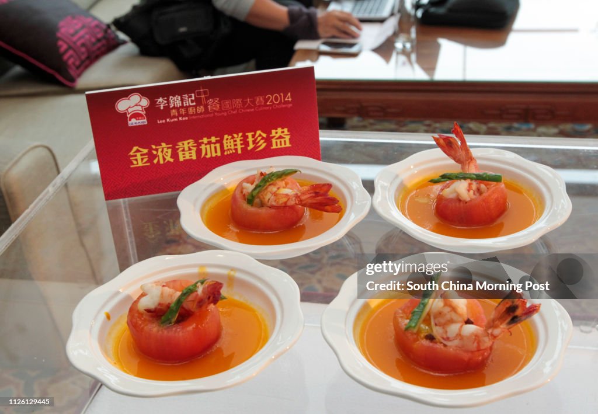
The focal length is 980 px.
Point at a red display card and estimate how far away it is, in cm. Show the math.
Position in the image: (200, 128)
Edges: (96, 148), (317, 104)
Apparent span = √((317 - 96)² + (148 - 104)²) = 225 px
Actual span ≈ 21.7 cm
Depth = focal length × actual span / apparent span = 980 × 21.7 / 225 = 94.5 cm
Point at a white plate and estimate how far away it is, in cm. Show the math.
Position in the image: (377, 381)
Edges: (325, 339), (562, 357)
Apparent span = √((562 - 325)² + (357 - 339)²) = 238 px
Actual span ≈ 16.9 cm
Depth = focal length × actual span / apparent span = 980 × 16.9 / 238 = 69.6 cm
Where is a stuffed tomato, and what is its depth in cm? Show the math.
Position in the image: (455, 330)
Edges: (395, 340), (539, 310)
Apparent span = √((539 - 395)² + (340 - 310)²) = 147 px
Actual span ≈ 10.5 cm
Depth = focal length × actual span / apparent span = 980 × 10.5 / 147 = 70.0 cm
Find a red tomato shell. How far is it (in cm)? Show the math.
Position in the image: (437, 349)
Edges: (395, 333), (489, 357)
Apparent span = √((489 - 395)² + (357 - 333)²) = 97 px
Actual span ≈ 6.9 cm
Depth = focal length × actual span / apparent span = 980 × 6.9 / 97 = 69.7 cm
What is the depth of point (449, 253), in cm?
81.6
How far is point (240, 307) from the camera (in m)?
0.784
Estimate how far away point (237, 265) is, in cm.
80.2
